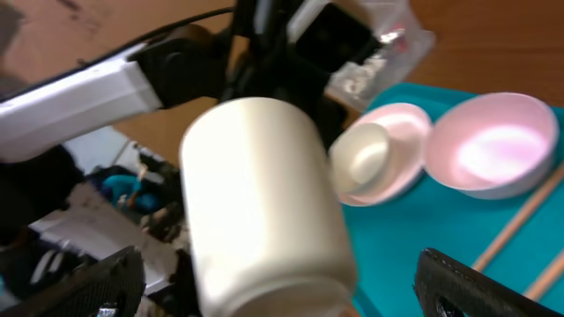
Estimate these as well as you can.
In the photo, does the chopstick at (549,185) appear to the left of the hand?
no
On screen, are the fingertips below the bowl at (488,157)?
yes
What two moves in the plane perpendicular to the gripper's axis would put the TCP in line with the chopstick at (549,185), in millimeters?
right: 259 mm / down: 67 mm
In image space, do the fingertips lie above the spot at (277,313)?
yes
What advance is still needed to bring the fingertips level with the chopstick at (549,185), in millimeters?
167 mm
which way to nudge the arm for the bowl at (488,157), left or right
right
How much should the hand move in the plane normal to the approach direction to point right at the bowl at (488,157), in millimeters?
right: 241 mm / down: 65 mm
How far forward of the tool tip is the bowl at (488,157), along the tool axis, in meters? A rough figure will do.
0.23 m
